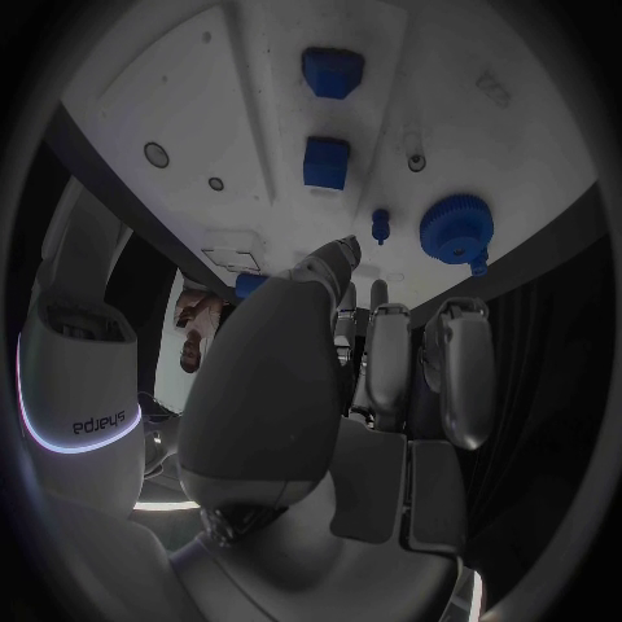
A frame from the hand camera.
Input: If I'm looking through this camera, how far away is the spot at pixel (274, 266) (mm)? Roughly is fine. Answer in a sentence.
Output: The camera is separated from the spot at pixel (274, 266) by 239 mm.
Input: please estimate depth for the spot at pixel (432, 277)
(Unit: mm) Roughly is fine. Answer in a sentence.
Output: Measured from the camera, the spot at pixel (432, 277) is 189 mm away.
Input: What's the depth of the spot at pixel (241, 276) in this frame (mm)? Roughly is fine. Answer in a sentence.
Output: The depth of the spot at pixel (241, 276) is 269 mm.
